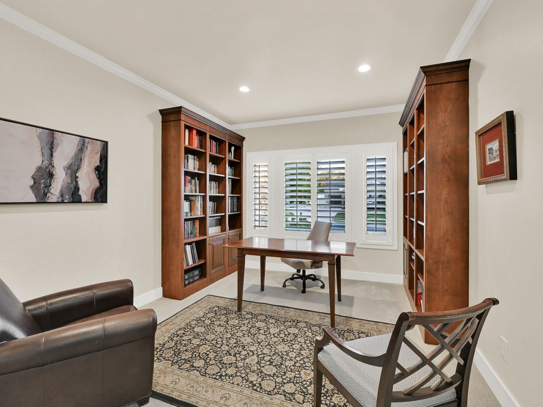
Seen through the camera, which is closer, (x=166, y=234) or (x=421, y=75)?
(x=421, y=75)

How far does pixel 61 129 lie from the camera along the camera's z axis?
243cm

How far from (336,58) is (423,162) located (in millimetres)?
1395

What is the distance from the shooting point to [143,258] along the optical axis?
330 cm

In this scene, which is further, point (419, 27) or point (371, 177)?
point (371, 177)

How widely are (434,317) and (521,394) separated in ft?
3.79

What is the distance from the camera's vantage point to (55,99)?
238 cm

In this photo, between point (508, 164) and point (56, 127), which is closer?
point (508, 164)

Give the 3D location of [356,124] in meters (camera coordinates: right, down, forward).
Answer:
(1.43, -1.32, 4.31)

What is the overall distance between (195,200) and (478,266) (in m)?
3.39

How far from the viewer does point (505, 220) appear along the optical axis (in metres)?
1.61

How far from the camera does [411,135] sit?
330 centimetres

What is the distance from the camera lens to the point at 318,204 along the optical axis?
4.55 meters

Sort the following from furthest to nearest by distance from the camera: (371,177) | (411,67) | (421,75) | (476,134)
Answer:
(371,177)
(411,67)
(421,75)
(476,134)

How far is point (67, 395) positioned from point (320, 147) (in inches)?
166

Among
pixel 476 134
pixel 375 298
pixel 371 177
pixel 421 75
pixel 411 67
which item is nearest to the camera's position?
pixel 476 134

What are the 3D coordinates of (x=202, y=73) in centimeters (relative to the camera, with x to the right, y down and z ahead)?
(-80, -152, 304)

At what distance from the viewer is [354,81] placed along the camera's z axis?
322 cm

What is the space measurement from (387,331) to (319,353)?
1566 mm

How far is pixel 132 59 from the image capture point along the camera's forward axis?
2.75 m

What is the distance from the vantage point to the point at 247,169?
199 inches

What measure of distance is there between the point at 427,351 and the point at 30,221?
3.55 m

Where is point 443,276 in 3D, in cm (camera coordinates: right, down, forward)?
(149, 63, 222)
